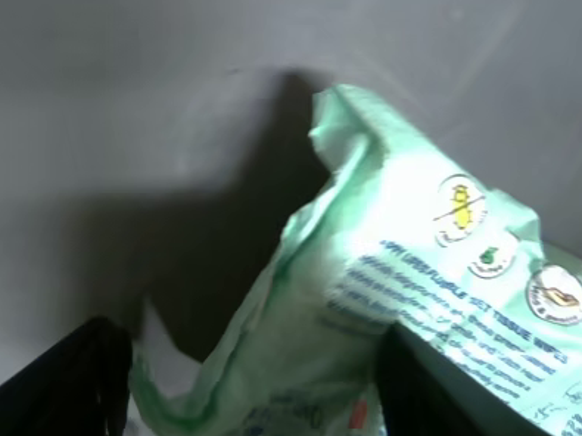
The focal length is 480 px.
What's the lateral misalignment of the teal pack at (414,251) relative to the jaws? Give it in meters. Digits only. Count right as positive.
+0.028

